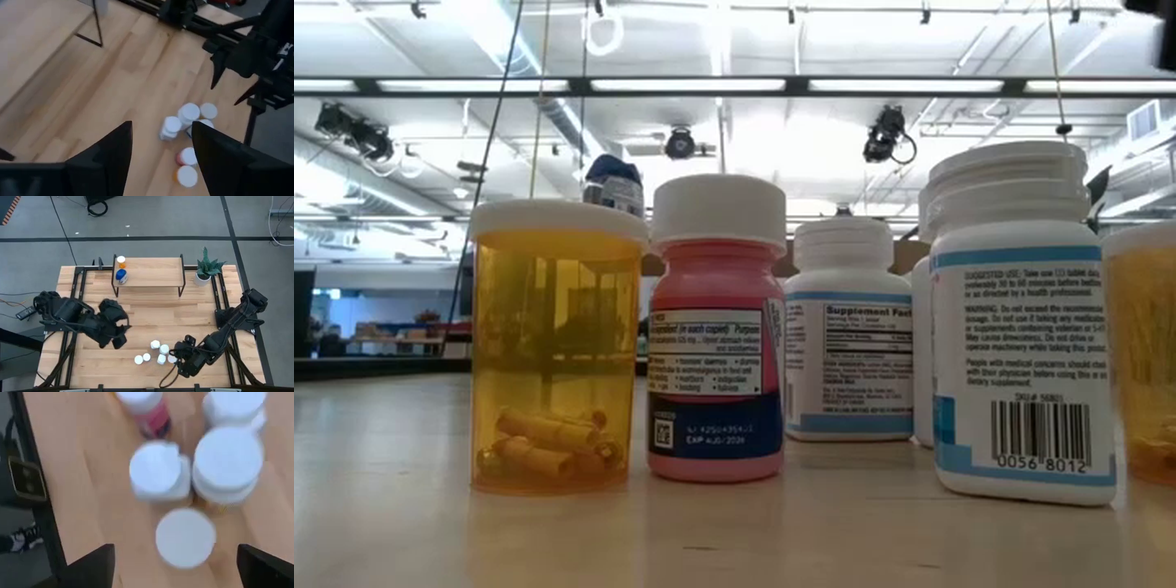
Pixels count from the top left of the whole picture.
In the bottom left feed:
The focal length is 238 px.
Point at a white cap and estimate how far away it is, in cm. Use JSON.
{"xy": [185, 537], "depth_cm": 17.8}
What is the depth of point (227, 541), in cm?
23.7
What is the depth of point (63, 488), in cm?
28.2
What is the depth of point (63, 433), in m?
0.291
